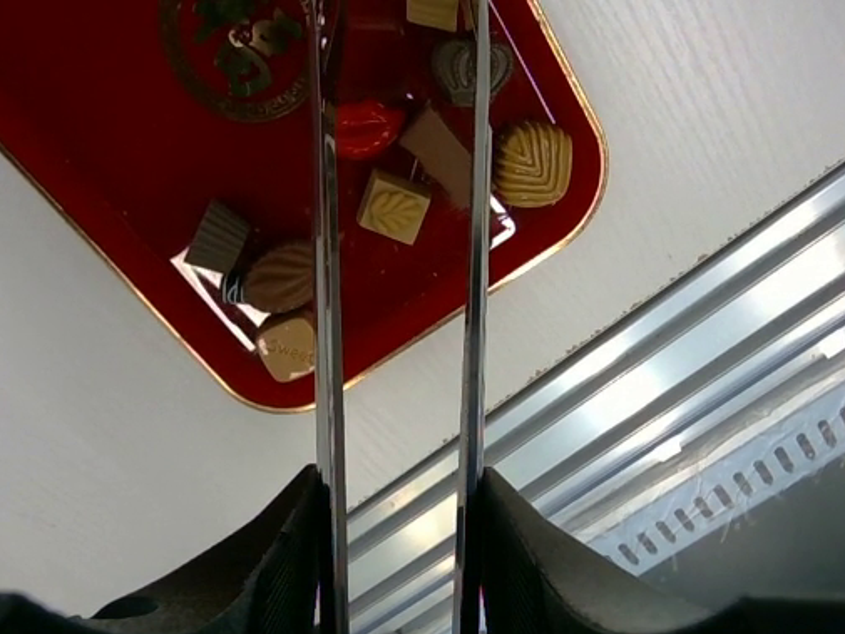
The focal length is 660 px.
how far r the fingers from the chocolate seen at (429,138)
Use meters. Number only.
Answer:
0.126
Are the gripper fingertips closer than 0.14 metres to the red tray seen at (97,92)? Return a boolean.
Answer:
false
